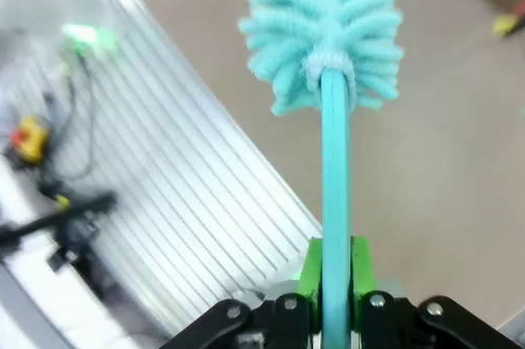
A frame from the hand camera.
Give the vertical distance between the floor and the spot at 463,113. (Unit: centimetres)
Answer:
0.0
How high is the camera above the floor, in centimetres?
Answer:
53.0
